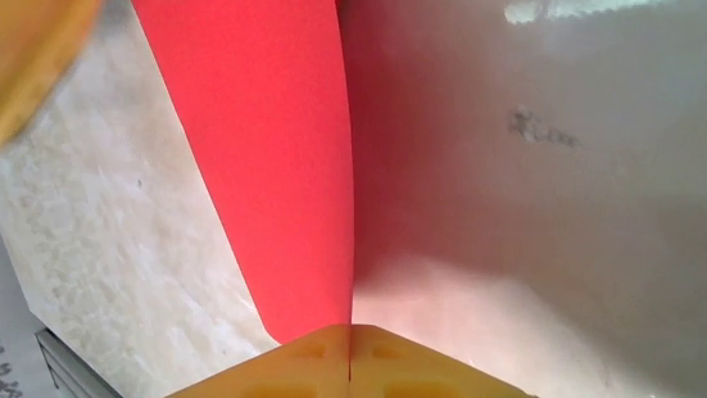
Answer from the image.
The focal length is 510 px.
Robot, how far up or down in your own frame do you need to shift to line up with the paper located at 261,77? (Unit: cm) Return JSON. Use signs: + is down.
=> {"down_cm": -4}
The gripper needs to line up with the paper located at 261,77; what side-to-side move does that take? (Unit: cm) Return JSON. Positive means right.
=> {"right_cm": -2}
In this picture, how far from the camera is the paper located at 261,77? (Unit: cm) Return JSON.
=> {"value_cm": 12}
